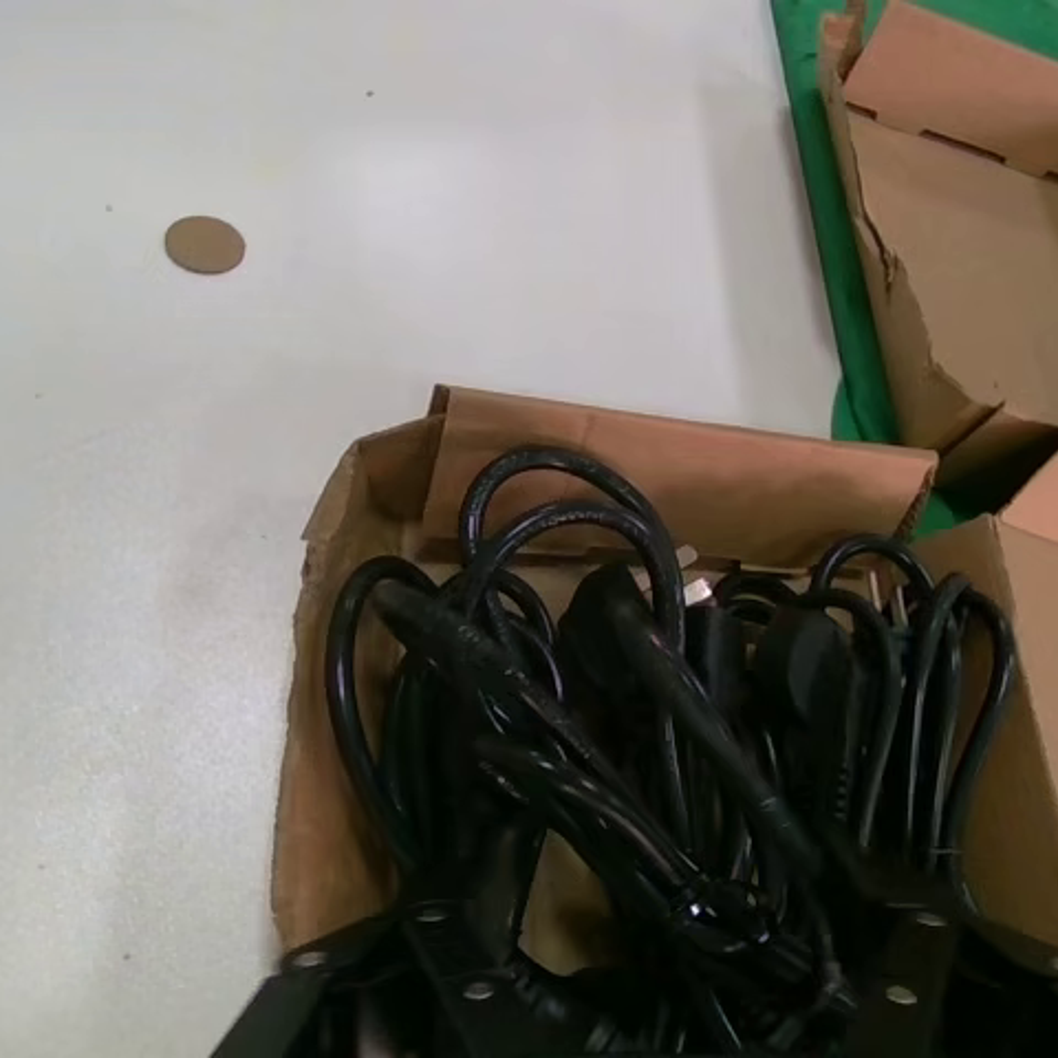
What is the depth value of the disc in cm? Answer: 30.2 centimeters
What is the depth value of the empty box in cm? Answer: 45.4 centimeters
Let's figure out how wide the disc is. Measure in cm. Answer: 2.7 centimeters
